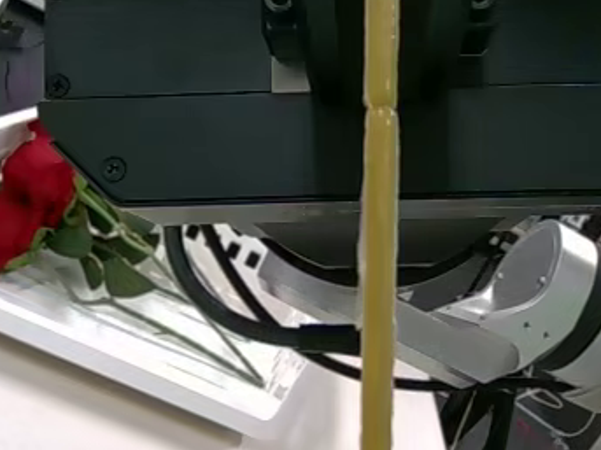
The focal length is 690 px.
1. If the leaf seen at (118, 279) were dragged vertically to the bottom of the photo, would the bottom-left quarter contain it?
yes
2. In a per-half count of items, which half's total, right or left, does the leaf add to?
left
